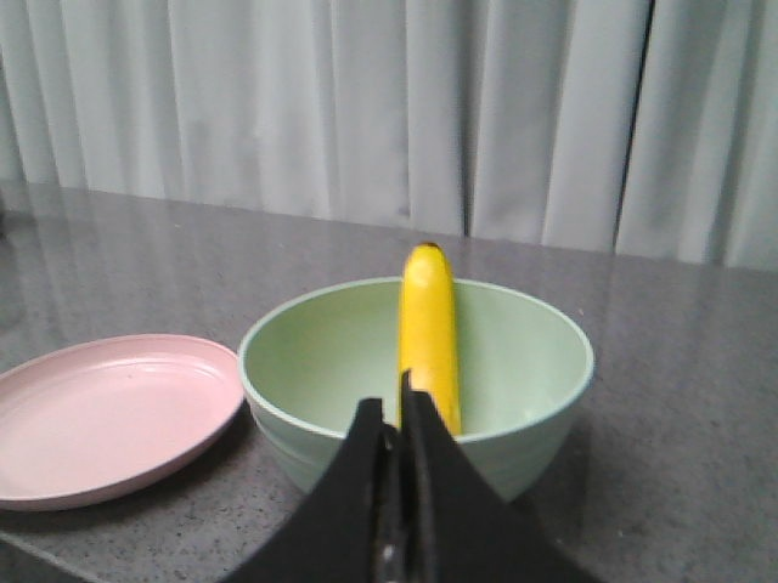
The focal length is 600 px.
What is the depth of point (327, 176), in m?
0.92
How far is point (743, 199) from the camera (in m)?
0.69
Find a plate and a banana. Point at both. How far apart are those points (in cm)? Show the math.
Plate: at (106, 415), depth ≈ 44.8 cm
Banana: at (428, 327), depth ≈ 39.0 cm
Gap in the image plane ≈ 24.6 cm
Depth gap = 44.8 - 39.0 = 5.8 cm
Distance = √(gap in the image plane² + depth gap²) = √(24.6² + 5.8²) = 25.3 cm
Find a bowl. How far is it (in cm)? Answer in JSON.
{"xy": [320, 355], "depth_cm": 41.2}
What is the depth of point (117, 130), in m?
1.11
